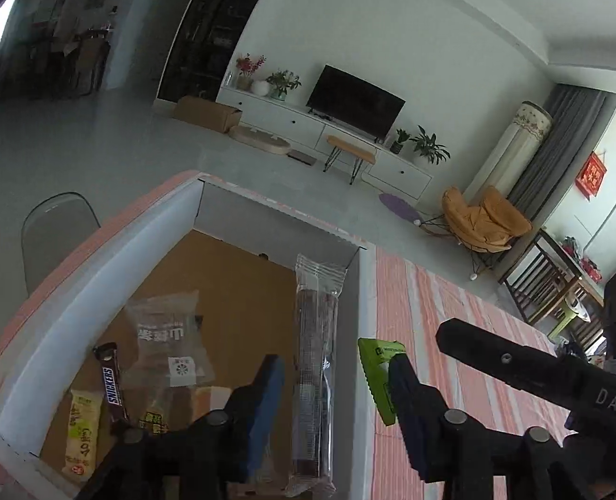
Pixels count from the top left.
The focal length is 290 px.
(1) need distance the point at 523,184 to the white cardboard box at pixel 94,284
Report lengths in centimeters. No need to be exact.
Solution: Around 313 cm.
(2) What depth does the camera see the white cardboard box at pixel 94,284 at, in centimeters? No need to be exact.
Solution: Around 26 cm.
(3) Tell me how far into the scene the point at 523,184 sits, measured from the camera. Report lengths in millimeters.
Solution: Around 2228 mm.
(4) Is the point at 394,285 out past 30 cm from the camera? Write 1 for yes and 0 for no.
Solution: 1
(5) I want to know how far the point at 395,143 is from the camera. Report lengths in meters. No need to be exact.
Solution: Around 2.72 m.
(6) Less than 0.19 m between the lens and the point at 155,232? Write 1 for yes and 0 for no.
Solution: 0
